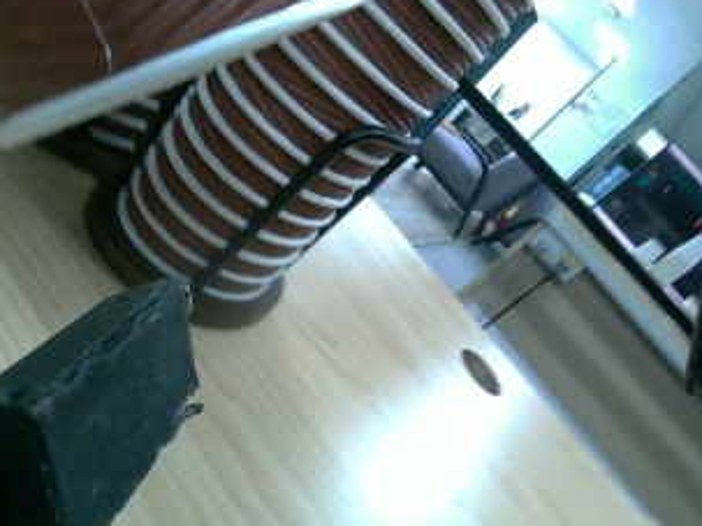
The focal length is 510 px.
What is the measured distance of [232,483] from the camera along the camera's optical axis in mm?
197

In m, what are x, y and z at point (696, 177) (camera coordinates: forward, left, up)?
(1.677, -1.227, 0.305)

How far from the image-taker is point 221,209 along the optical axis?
219mm

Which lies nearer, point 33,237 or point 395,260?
point 33,237

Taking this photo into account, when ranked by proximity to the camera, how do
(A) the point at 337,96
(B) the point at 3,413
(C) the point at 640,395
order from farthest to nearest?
(C) the point at 640,395 > (A) the point at 337,96 > (B) the point at 3,413

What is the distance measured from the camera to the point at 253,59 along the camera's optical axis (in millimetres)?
198

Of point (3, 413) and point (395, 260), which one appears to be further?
point (395, 260)

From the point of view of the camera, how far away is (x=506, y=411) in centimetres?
41.5

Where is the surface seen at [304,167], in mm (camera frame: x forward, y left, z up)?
(204, 18, 38)

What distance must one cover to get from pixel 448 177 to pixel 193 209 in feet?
11.555

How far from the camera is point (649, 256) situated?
1.526 meters

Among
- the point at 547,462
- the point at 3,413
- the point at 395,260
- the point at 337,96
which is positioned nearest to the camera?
the point at 3,413

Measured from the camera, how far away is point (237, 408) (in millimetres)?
225

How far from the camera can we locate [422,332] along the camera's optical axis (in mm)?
412

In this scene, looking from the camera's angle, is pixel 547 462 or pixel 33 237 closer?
pixel 33 237

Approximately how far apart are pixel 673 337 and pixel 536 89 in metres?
3.164

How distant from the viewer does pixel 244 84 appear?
0.202m

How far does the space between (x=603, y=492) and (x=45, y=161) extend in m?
0.491

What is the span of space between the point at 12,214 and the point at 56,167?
4.5cm

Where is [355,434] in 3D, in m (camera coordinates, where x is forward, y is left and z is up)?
(0.265, -0.003, -0.090)

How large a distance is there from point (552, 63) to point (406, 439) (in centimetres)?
436.3

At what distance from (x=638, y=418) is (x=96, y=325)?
1736 millimetres

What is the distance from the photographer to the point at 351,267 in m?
0.402
